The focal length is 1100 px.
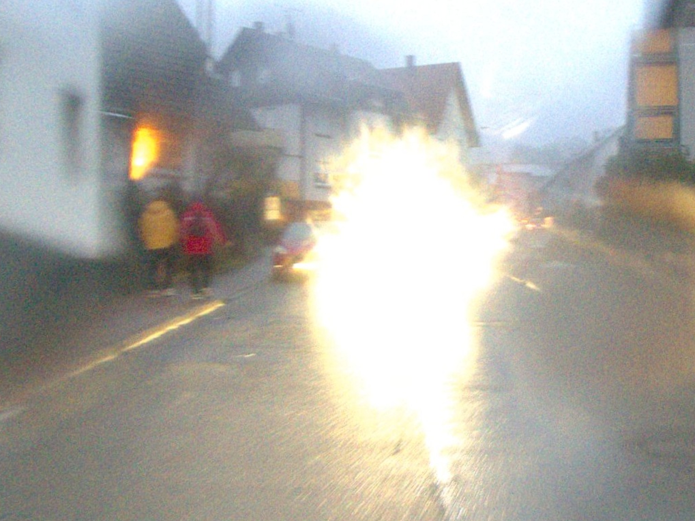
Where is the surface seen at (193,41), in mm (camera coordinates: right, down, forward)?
(-5021, -6829, 36455)

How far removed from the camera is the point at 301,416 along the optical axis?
8.73 metres

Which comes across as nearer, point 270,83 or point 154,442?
point 154,442

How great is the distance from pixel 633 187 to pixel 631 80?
37.4 feet

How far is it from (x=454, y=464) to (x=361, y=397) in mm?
2638

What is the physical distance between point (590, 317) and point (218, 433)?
10656mm

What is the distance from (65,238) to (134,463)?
963 centimetres

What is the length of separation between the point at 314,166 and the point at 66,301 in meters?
47.6

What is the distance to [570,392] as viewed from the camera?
1020 centimetres

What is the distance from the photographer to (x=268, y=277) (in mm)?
27535

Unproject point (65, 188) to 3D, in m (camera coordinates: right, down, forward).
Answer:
(-4.02, -0.98, 16.20)

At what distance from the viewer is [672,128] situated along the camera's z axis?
117ft

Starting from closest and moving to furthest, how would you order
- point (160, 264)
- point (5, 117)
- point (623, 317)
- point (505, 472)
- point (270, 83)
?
point (505, 472), point (5, 117), point (623, 317), point (160, 264), point (270, 83)

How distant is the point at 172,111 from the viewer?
32451 mm

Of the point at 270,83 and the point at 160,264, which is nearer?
the point at 160,264

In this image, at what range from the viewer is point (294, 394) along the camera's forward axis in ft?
32.8

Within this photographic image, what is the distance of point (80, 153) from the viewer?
16989 mm

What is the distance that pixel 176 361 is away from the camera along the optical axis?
12036mm

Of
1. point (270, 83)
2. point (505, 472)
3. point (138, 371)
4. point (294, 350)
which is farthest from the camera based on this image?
point (270, 83)

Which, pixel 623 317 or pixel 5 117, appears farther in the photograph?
pixel 623 317

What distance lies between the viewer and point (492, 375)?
36.8 feet

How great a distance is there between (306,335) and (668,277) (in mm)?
10285

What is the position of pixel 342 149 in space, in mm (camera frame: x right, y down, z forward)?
(-261, -6304, 65357)
